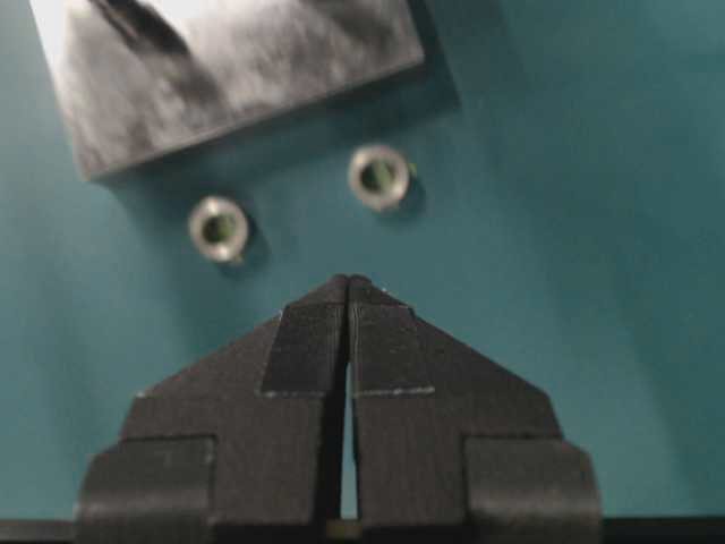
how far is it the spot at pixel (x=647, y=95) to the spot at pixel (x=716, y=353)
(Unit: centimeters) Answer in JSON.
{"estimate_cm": 10.8}
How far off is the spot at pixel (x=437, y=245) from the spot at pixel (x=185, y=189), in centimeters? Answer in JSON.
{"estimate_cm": 11.4}
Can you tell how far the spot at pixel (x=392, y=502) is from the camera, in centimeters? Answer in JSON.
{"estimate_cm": 7.8}
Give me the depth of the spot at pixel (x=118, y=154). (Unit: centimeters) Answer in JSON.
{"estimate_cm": 30.5}
